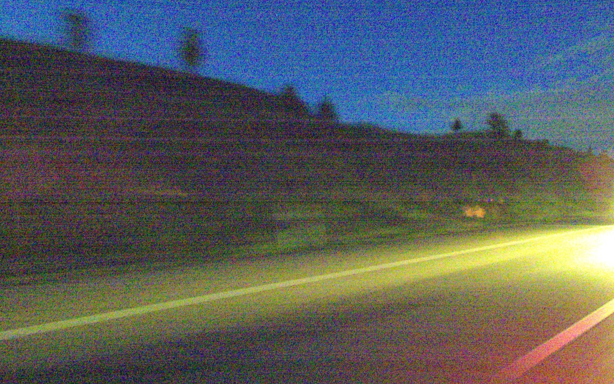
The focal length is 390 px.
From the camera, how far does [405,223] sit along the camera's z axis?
58.7 ft

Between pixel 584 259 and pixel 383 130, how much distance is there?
22293mm

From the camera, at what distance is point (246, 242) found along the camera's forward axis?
1202 cm

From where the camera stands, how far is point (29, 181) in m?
11.9

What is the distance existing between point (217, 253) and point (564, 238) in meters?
10.9

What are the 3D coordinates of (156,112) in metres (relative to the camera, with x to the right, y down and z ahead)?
(-7.39, -3.77, 19.63)

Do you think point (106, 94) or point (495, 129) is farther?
point (495, 129)

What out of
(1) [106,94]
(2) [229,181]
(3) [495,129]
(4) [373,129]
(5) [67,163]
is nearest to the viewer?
(5) [67,163]

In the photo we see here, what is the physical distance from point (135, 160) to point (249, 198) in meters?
4.45

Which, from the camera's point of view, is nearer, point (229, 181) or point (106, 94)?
point (229, 181)

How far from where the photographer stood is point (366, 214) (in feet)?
59.0

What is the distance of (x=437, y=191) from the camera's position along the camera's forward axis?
77.3 ft

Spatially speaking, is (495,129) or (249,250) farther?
(495,129)

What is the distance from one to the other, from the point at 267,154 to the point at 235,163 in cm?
277

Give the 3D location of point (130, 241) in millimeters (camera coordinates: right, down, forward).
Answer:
(-4856, 1313, 11038)

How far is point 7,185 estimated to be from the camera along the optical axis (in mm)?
11627

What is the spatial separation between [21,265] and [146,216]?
173 inches

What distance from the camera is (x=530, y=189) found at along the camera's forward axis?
31.7 meters

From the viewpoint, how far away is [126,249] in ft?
33.8

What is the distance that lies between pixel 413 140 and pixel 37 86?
83.0 feet

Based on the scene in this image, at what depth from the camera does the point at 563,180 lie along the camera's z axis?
40270 millimetres

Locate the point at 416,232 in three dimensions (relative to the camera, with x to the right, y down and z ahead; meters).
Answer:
(4.25, 1.53, 14.94)

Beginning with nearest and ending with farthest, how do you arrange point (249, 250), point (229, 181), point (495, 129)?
point (249, 250), point (229, 181), point (495, 129)
